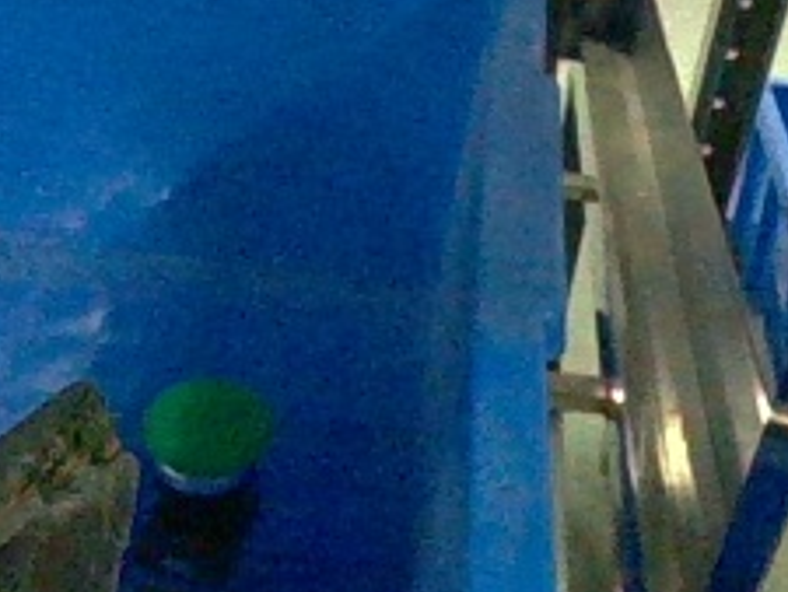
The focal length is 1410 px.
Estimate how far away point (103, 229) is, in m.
0.586
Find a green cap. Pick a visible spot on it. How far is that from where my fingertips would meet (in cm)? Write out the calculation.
Where the fingertips would meet: pixel (702, 426), depth ≈ 10.1 cm
Green cap: pixel (208, 429), depth ≈ 41.1 cm
Ahead = object depth - fingertip depth = 41.1 - 10.1 = 31.0 cm
Right of the fingertips ≈ -11.6 cm
Down from the fingertips ≈ 7.1 cm
Straight-line distance = sqrt(ahead^2 + right^2 + down^2) = sqrt(31.0^2 + (-11.6)^2 + 7.1^2) = 33.9 cm
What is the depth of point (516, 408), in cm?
30.4
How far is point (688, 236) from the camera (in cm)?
67.4
